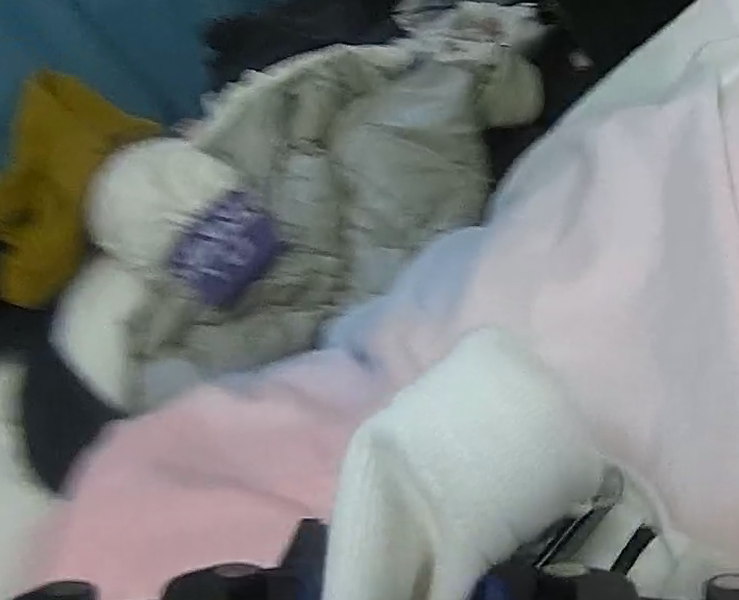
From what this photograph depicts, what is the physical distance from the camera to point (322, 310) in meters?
0.763

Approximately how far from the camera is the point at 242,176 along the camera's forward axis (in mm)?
748

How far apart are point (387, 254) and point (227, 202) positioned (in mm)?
163

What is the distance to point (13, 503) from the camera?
0.700 metres

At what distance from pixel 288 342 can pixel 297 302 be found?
40mm

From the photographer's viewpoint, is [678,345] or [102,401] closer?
[678,345]

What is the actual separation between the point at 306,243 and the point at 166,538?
0.531 metres

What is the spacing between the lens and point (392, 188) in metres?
0.759

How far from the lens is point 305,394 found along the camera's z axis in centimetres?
27.2

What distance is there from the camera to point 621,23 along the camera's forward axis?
0.672m

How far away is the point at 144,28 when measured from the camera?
1.169m

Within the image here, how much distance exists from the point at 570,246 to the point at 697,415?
8.1cm

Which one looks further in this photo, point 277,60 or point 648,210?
point 277,60

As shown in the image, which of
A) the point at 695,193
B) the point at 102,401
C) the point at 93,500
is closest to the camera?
the point at 695,193

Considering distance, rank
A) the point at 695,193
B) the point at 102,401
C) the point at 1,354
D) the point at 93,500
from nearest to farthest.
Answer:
the point at 695,193 → the point at 93,500 → the point at 102,401 → the point at 1,354

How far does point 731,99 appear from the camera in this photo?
250mm

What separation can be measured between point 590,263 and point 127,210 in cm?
60.2

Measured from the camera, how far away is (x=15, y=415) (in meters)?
0.769

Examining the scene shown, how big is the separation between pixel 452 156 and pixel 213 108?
258 mm

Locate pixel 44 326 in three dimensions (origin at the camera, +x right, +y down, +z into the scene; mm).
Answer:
(-353, 24, 794)

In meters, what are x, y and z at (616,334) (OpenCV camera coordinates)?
(0.069, 0.009, 0.209)

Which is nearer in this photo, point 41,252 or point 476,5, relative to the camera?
point 41,252

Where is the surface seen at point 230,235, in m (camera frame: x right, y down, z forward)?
(-0.132, -0.062, 0.731)
